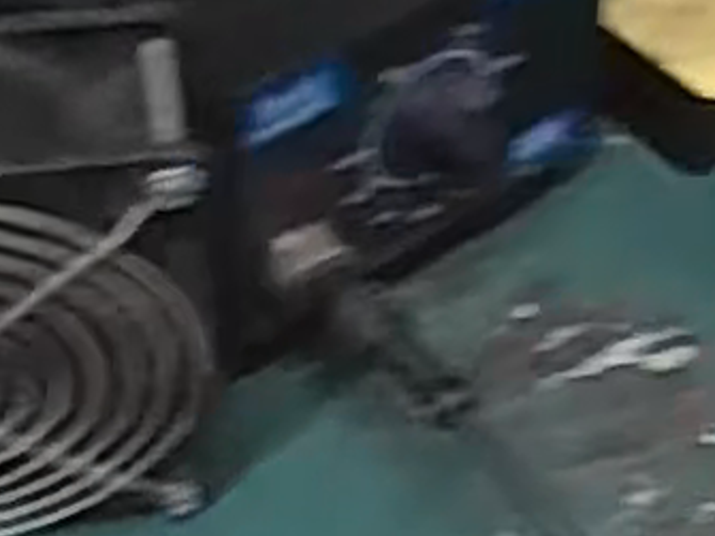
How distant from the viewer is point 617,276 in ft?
1.407

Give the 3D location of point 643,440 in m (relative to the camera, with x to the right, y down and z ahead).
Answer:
(0.068, 0.041, 0.398)

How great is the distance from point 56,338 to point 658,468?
0.506 ft

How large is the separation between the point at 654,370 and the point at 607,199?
54 millimetres

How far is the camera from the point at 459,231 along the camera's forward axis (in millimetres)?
421

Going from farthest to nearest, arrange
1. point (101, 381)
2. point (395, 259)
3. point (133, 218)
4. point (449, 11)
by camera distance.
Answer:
point (395, 259), point (449, 11), point (101, 381), point (133, 218)

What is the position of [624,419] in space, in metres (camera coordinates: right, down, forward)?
(0.064, 0.036, 0.401)

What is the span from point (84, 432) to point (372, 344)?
0.066 m

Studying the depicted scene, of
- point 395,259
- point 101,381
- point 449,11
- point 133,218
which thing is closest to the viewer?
point 133,218

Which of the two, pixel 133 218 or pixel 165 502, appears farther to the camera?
pixel 165 502

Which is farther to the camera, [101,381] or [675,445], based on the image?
[675,445]

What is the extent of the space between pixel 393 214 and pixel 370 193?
16mm

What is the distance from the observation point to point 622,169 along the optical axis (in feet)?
1.472

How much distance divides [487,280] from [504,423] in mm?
42

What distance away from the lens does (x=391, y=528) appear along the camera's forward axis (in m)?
0.378

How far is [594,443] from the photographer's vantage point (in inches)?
15.61

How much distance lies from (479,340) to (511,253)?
0.029 meters

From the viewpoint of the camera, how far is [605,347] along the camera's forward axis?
0.415 m

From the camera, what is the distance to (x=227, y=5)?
1.163ft

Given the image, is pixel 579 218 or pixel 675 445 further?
pixel 579 218

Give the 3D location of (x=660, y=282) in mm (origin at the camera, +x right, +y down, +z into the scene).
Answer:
(77, 4, 429)

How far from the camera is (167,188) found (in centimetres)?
28.4

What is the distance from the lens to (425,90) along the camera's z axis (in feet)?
1.237
